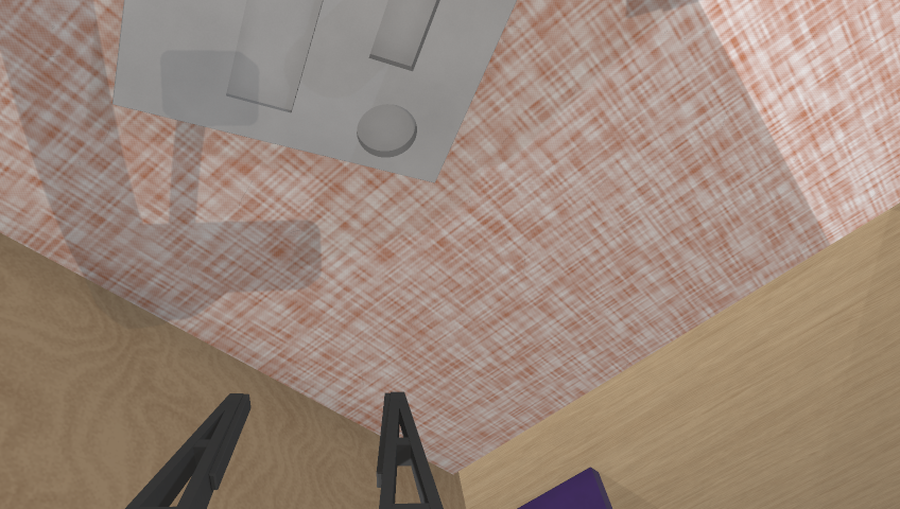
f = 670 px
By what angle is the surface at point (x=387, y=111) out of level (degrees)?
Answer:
0
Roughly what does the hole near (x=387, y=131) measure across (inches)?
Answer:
1.6
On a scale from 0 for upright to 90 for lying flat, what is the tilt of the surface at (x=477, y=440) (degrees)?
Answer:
90
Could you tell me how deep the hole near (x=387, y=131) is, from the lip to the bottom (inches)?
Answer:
0.3
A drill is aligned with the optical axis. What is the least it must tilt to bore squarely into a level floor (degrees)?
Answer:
41
